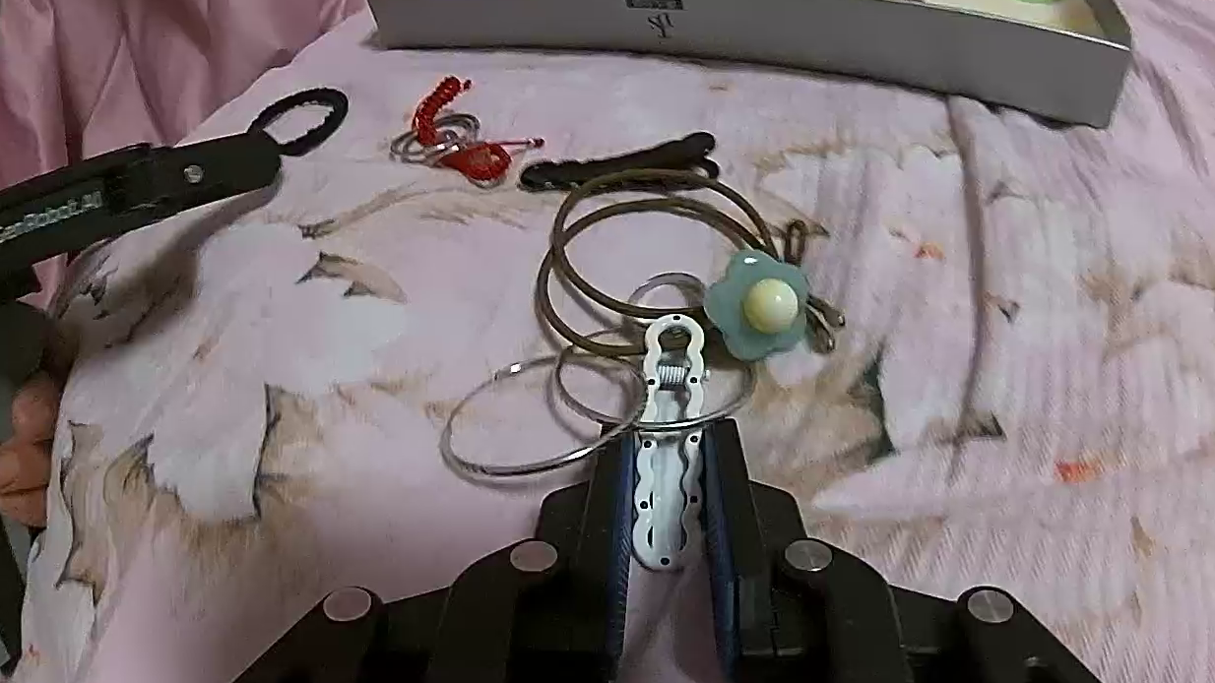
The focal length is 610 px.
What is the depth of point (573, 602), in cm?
6.8
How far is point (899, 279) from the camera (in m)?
0.14
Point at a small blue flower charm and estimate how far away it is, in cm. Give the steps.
Location: (754, 307)
Edge pixels: (732, 259), (788, 347)
Size in pixels = sqrt((788 - 732)^2 + (347 - 259)^2) = 104 px
Physical size ≈ 2.3 cm
Distance from the camera = focal length * physical size / size in pixels = 610 * 2.3 / 104 = 13.5 cm
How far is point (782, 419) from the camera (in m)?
0.12
